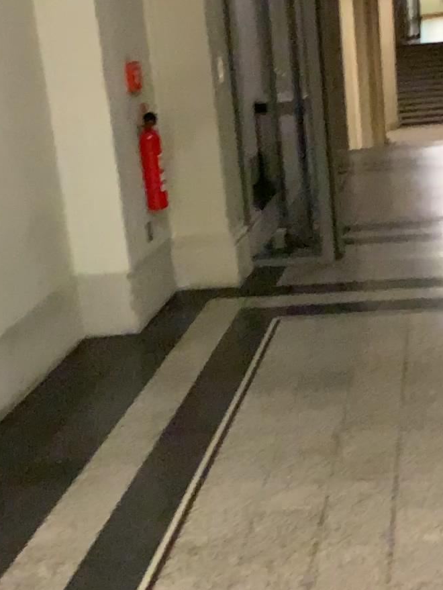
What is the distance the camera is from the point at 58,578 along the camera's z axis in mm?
2883

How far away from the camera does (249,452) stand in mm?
3611

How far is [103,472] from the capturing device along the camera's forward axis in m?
3.55

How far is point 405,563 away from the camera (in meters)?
2.78

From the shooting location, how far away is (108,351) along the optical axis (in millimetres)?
4965

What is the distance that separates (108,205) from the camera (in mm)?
4996

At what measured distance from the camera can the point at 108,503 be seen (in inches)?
130

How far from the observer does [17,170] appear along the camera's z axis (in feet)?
15.4

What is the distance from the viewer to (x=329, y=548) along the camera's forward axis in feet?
9.54
